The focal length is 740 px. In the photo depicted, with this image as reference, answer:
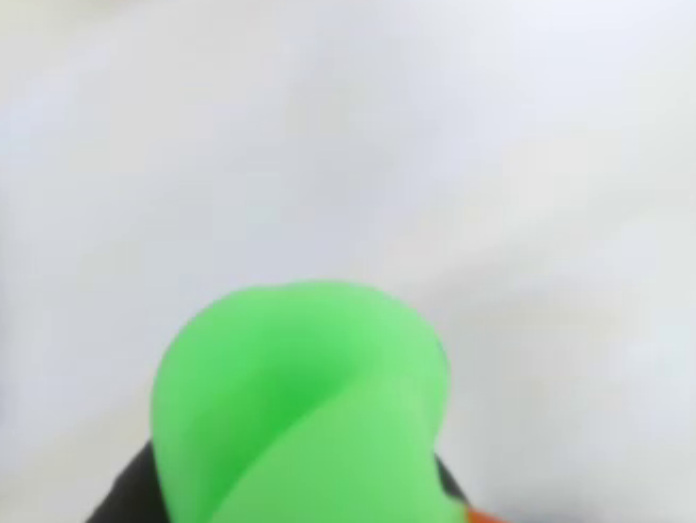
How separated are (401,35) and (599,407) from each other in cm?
11.8

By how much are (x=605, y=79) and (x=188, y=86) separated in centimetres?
11.8

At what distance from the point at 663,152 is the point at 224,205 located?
0.12m

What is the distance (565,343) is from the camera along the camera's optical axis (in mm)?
222

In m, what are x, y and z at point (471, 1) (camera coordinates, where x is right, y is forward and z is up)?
(0.035, 0.215, 0.074)

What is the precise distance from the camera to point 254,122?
0.729 feet

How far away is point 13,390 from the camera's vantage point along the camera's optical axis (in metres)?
0.23

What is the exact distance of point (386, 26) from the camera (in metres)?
0.22

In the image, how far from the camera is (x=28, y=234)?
229 millimetres

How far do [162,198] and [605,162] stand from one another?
0.419 feet

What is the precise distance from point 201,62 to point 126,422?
11.7cm

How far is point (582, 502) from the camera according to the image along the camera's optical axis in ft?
0.74

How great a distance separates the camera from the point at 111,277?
0.753 feet

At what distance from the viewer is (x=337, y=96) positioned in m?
0.22

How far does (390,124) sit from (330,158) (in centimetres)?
2.0

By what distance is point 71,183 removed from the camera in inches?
8.92

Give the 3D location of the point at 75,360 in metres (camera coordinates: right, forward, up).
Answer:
(-0.088, 0.232, -0.033)

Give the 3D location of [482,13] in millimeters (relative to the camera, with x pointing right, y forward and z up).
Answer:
(37, 215, 70)
